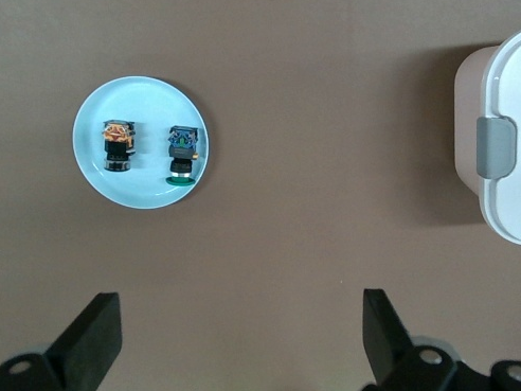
| depth reading for the light blue plate near column 145, row 101 | 559 mm |
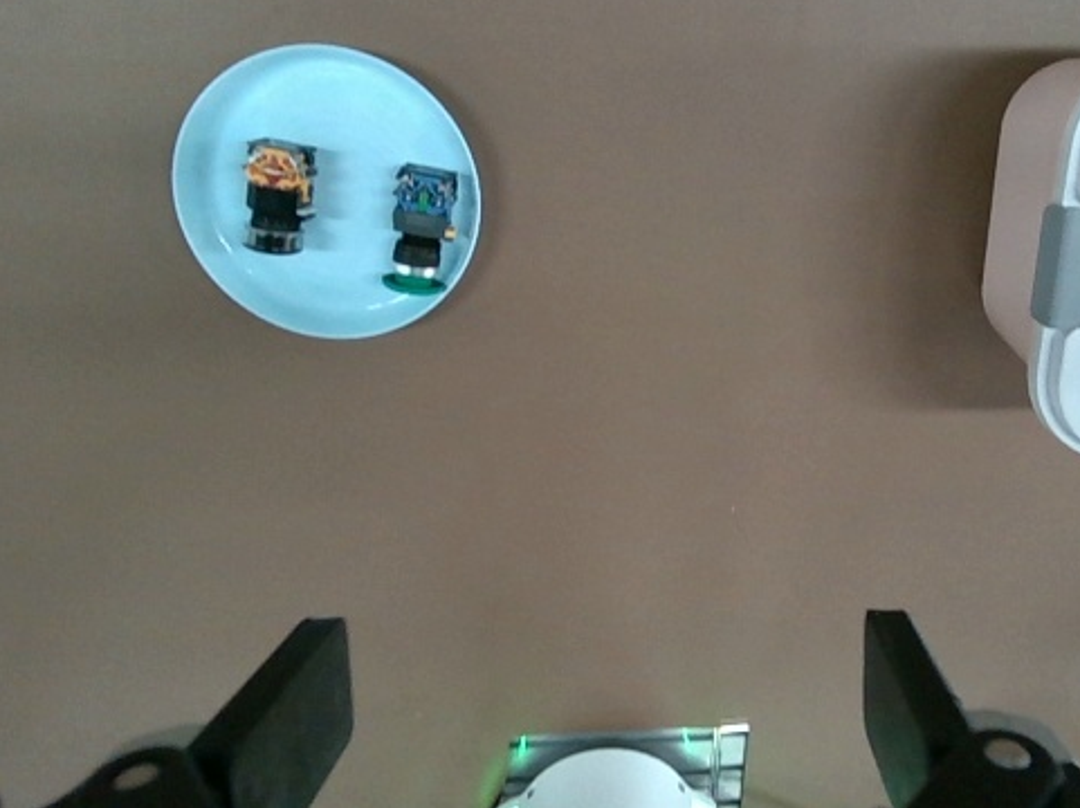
| depth reading for the light blue plate near column 333, row 99 | 531 mm |
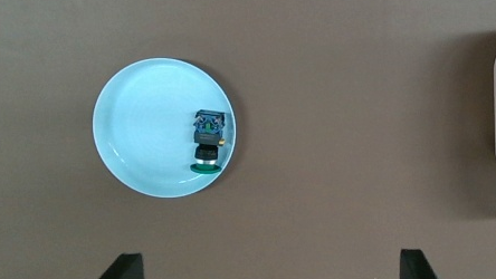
| depth reading for the blue plate near column 148, row 106 | 567 mm |
